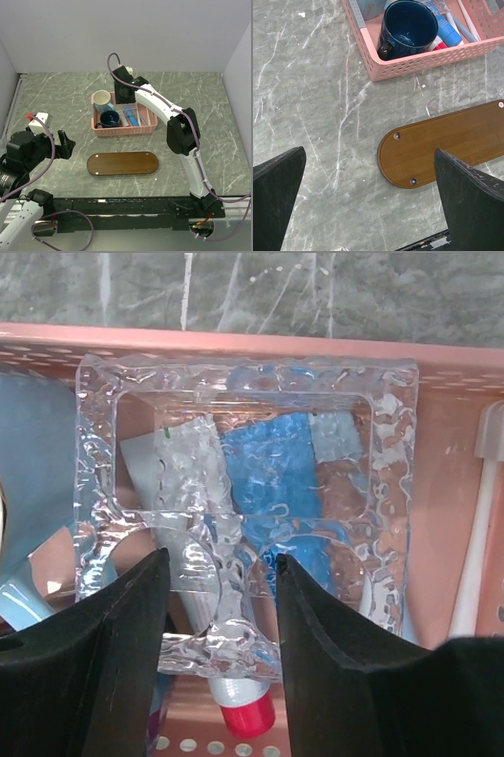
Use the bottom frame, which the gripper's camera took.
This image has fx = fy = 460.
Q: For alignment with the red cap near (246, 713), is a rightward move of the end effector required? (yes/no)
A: yes
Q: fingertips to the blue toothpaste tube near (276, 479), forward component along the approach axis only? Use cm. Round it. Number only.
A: 7
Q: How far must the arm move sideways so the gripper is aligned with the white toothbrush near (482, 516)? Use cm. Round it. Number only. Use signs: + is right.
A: +13
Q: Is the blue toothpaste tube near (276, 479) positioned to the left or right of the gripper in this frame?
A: right
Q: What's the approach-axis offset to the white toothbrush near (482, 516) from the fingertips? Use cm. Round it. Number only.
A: 6
